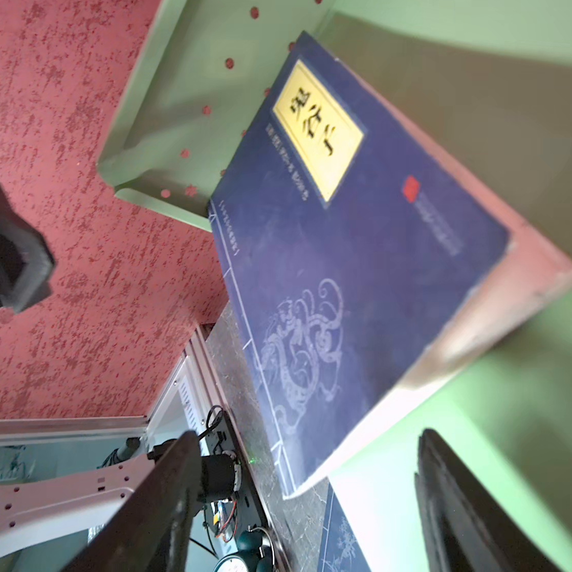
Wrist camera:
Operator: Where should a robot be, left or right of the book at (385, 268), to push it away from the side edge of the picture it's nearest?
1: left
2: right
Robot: 2
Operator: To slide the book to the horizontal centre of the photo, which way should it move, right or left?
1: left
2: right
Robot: 1
